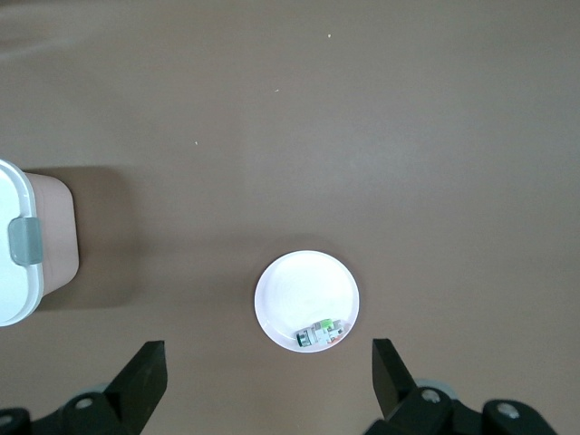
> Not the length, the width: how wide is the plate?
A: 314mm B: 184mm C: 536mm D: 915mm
B
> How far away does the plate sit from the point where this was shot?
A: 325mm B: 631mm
B
